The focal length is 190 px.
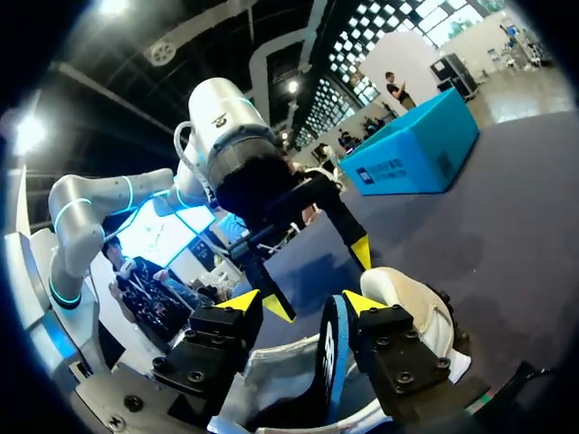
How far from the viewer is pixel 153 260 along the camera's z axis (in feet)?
4.584

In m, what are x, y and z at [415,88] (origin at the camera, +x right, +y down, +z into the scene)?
(3.150, -3.733, 3.598)

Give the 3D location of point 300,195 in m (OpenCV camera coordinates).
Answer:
(-0.001, -0.026, 0.185)

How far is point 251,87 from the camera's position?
5205mm

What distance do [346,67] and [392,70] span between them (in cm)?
205.8

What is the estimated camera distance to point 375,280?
0.325 feet

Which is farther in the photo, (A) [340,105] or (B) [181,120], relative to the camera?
(A) [340,105]

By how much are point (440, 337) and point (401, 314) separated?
0.115ft

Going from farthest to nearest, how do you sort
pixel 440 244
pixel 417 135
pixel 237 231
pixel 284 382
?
pixel 237 231 → pixel 417 135 → pixel 440 244 → pixel 284 382

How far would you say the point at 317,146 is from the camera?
709.5cm

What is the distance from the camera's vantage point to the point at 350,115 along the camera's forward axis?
6.482 metres

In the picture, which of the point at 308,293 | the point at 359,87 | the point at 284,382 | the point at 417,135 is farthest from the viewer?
the point at 359,87

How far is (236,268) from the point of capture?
427.1 centimetres

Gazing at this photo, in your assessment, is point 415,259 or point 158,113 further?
point 158,113

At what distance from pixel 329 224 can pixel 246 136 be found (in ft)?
1.588

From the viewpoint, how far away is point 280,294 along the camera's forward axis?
0.606 feet

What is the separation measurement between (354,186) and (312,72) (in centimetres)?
799.7

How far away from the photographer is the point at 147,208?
4.714 ft

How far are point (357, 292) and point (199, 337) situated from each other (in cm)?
25.2

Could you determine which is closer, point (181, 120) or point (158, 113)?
point (158, 113)

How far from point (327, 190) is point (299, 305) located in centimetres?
26.4

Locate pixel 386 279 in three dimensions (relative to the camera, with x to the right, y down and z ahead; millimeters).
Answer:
(46, 31, 94)

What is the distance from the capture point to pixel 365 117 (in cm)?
613.0
